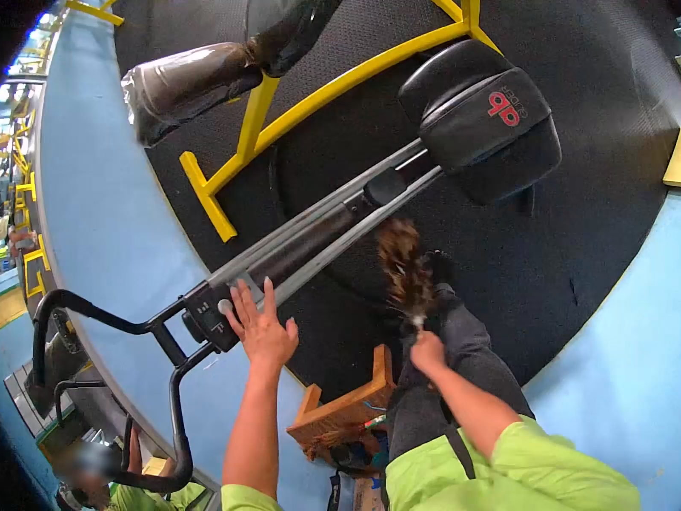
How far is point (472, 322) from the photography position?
683 mm

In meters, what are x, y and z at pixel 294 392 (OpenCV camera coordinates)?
(-0.216, 0.599, 1.038)

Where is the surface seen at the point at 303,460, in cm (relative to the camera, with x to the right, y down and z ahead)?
(-17.3, 81.7, 81.2)

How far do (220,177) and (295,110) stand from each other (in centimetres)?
38.8

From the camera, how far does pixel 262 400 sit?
1.078ft

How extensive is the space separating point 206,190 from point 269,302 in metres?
0.728

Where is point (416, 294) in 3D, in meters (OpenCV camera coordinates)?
(0.184, 0.095, 0.613)

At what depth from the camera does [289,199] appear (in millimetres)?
2094

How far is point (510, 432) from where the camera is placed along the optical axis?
0.229 meters

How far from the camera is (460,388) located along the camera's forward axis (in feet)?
1.255

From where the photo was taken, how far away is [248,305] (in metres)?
0.432

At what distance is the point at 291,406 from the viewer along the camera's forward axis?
3.147 feet

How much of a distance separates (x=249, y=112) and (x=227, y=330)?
0.607 m

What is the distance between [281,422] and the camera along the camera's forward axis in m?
0.871

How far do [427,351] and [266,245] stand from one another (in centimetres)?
42.2

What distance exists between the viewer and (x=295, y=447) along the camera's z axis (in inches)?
32.40
